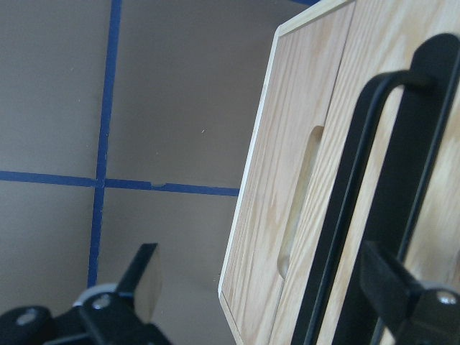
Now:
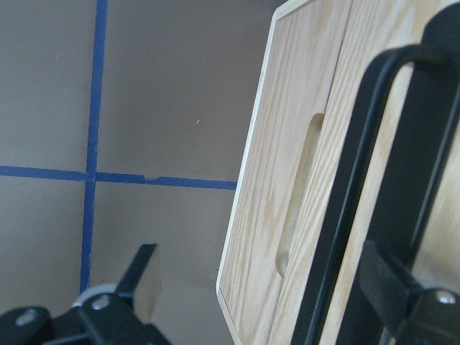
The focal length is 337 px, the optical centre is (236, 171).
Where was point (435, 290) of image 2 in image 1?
on the gripper
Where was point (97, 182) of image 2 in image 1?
[106, 188]
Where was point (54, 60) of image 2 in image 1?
[69, 72]
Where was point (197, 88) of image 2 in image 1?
[202, 99]
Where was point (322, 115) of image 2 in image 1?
[322, 127]
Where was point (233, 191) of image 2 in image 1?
[235, 198]
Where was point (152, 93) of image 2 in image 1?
[159, 103]
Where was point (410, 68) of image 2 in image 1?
[401, 89]
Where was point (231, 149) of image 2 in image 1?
[234, 157]
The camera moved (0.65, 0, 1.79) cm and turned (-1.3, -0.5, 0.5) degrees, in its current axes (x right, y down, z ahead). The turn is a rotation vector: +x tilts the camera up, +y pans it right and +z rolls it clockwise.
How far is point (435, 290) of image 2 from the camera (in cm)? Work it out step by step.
Match in image 1: it moves with the camera, so can't triangulate
Estimated depth ~ 10.5 cm
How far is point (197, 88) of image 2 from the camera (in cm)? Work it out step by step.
Match in image 1: (202, 99)
Lens distortion: small
Without the rotation = (202, 99) rotated by (1.3, 0.5, -0.5) degrees = (204, 91)
Shift in x = 204 - 197 = 7 px, too small to triangulate
Estimated depth ~ 36.0 cm
